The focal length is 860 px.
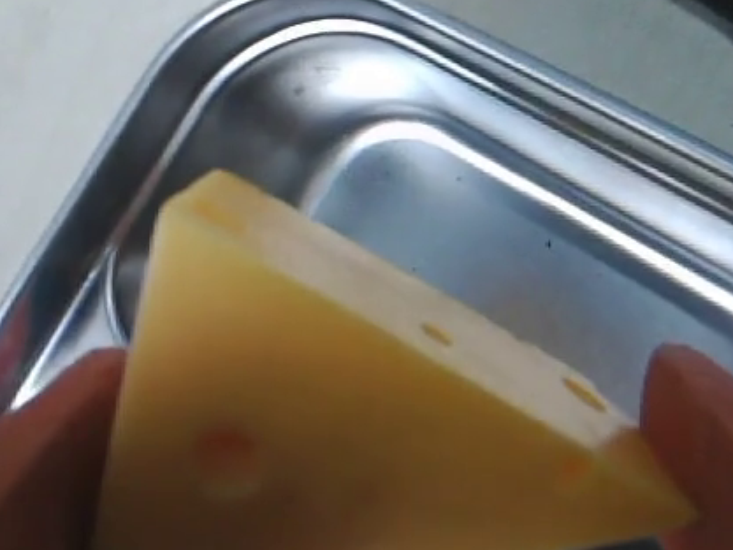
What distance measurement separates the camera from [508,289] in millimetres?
198

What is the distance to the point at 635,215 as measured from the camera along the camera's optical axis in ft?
0.59

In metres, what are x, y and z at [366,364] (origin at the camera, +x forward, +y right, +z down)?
(0.086, 0.000, 0.009)

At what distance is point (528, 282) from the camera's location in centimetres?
19.6

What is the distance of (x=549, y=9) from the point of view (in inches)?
7.87

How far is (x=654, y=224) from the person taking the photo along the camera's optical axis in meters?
0.18

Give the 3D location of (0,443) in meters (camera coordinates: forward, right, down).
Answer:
(0.093, -0.038, 0.017)

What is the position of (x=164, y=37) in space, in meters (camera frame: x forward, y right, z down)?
(0.239, -0.057, -0.067)

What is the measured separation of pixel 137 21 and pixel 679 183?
0.546 ft

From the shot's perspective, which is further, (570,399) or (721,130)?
(721,130)

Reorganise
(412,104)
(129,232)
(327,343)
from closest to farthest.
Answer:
(327,343), (129,232), (412,104)

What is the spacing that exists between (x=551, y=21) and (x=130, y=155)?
0.333 feet

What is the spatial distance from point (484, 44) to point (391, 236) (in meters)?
0.08

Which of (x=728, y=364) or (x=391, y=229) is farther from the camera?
(x=391, y=229)

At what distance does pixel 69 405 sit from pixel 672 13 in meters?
0.15

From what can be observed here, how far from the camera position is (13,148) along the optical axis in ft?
0.83

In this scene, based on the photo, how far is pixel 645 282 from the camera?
187 mm

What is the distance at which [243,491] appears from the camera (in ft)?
0.30

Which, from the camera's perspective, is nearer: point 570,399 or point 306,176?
point 570,399

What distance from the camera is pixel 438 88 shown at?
181 mm

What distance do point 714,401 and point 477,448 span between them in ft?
0.10

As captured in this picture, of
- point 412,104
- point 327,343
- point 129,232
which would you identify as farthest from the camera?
point 412,104
